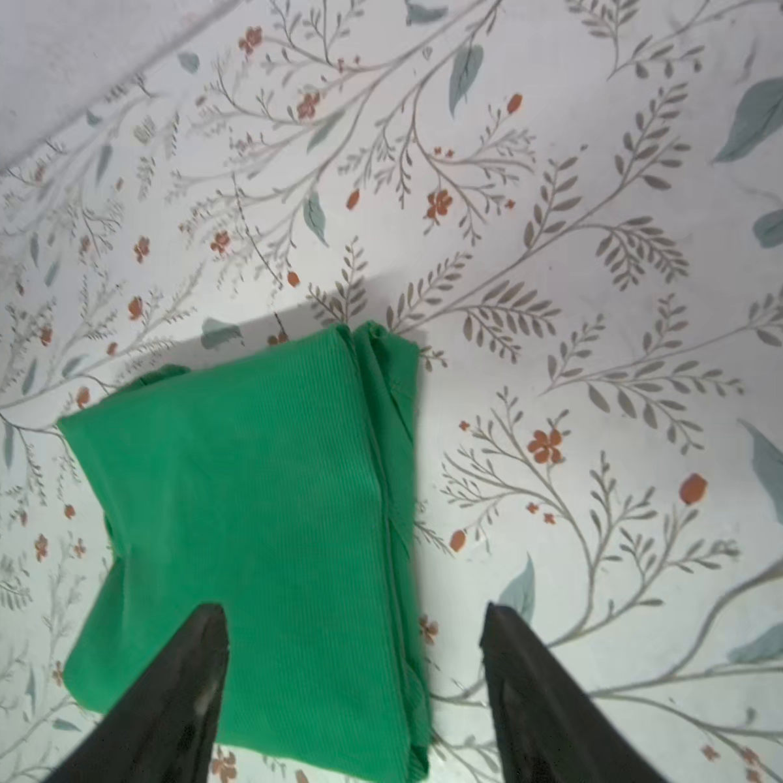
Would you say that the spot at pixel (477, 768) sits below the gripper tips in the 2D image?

Yes.

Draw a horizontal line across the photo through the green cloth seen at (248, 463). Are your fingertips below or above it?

The fingertips appear below the green cloth seen at (248, 463) in the photo.

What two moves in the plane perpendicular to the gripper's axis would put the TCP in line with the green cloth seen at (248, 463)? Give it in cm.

The gripper should go 4.5 cm to the left and 3.1 cm down.

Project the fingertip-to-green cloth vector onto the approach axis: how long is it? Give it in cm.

About 9.8 cm along the axis.

